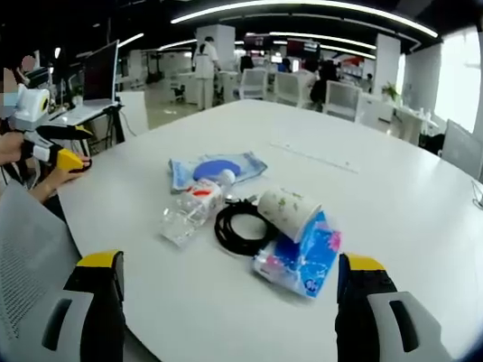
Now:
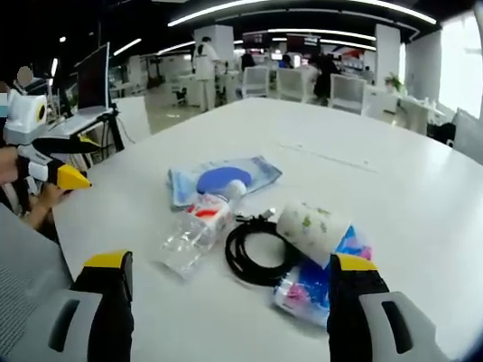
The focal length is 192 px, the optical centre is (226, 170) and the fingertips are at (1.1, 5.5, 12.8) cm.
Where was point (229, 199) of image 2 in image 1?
[221, 185]
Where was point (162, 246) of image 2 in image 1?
[161, 221]
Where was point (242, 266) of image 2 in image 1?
[227, 237]
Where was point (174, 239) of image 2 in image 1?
[172, 215]
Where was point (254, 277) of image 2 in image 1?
[237, 248]
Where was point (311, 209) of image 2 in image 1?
[287, 193]
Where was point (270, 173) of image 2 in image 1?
[257, 167]
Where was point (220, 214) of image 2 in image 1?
[212, 195]
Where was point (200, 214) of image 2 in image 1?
[197, 193]
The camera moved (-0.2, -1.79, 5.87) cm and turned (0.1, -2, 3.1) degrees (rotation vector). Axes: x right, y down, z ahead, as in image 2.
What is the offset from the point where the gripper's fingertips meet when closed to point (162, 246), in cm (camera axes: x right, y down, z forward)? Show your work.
In image 1: (161, 221)
Lens distortion: too large to triangulate
Depth ≈ 25.5 cm
Right of the camera ≈ -9.3 cm
Down from the camera ≈ 11.2 cm
From the fingertips = (right, down, depth) - fingertips = (-9.3, 11.2, 25.5) - (1.1, 5.5, 12.8) = (-10.4, 5.7, 12.7) cm
Would the fingertips close on that exact spot? no
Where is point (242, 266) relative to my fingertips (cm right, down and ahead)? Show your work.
In image 1: (227, 237)
Lens distortion: too large to triangulate
Depth ≈ 22.5 cm
Right of the camera ≈ 2.1 cm
Down from the camera ≈ 12.4 cm
From the fingertips = (right, down, depth) - fingertips = (2.1, 12.4, 22.5) - (1.1, 5.5, 12.8) = (1.0, 6.9, 9.7) cm
Would the fingertips close on that exact spot? no
